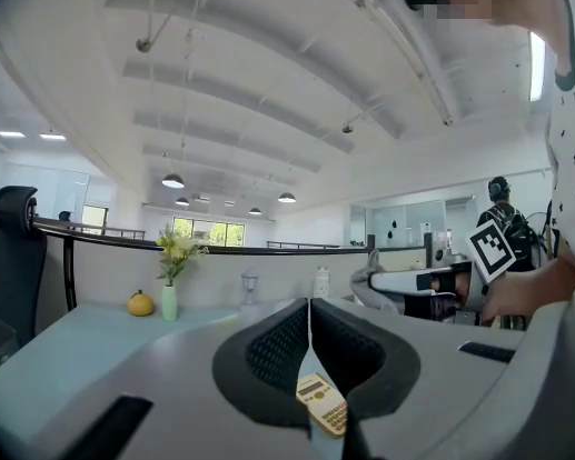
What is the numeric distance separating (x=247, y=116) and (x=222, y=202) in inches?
133.04

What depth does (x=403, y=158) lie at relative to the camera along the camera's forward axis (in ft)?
10.085

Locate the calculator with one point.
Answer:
(321, 405)

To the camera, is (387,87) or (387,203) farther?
(387,203)

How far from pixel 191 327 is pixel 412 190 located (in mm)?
3949

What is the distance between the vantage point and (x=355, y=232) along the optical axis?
4.614 meters

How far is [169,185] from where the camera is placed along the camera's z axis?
3.324 m

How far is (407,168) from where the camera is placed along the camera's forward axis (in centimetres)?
299.3

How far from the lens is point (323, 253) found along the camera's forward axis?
3.370 feet

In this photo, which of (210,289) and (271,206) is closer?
(210,289)

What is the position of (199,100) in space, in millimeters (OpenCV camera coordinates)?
(-1805, -2500, 2601)

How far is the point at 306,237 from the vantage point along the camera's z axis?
17.819ft

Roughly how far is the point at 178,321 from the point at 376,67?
11.063 feet

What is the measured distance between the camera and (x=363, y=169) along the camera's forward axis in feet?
13.096

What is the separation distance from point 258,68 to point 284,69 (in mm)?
415

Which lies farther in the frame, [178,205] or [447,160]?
[178,205]

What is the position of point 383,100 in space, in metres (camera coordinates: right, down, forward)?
(1.701, -2.349, 2.237)

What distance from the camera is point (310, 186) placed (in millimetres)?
5591
